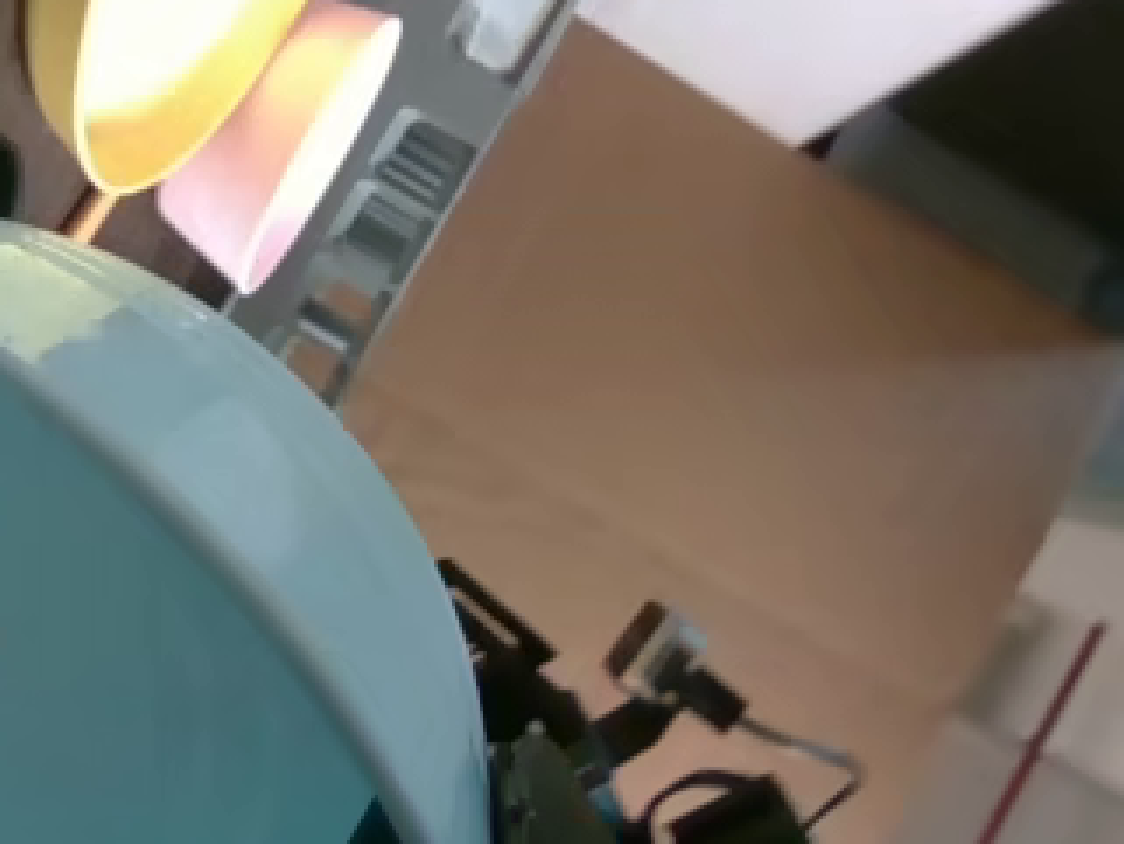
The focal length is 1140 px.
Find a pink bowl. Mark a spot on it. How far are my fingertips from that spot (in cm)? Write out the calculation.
Where the fingertips would meet: pixel (451, 794), depth: about 9.5 cm
Pink bowl: pixel (239, 194), depth: about 38.7 cm
Ahead = object depth - fingertip depth = 38.7 - 9.5 = 29.2 cm
Right of the fingertips: about -7.5 cm
Down from the fingertips: about -10.1 cm
Distance = sqrt(ahead^2 + right^2 + down^2) = sqrt(29.2^2 + (-7.5)^2 + (-10.1)^2) = 31.8 cm
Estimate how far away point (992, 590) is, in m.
1.130
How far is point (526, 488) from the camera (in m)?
1.102
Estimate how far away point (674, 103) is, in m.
1.108
